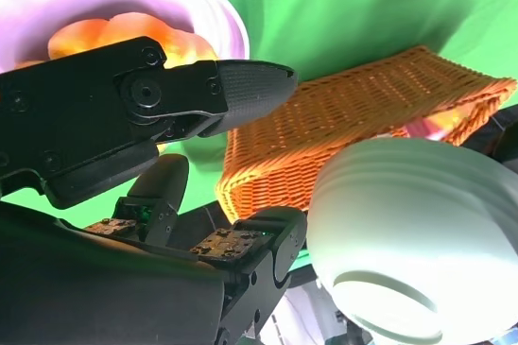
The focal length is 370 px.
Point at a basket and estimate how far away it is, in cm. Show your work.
Location: (277, 154)
Endpoints: (217, 183), (477, 72)
Span in pixels = sqrt((477 - 217)^2 + (183 - 72)^2) = 283 px
Physical span: about 25.1 cm
Depth = focal length * physical span / span in pixels = 370 * 25.1 / 283 = 32.8 cm
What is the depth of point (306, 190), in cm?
47.0
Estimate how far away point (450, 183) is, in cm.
22.4
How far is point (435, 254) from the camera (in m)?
0.221
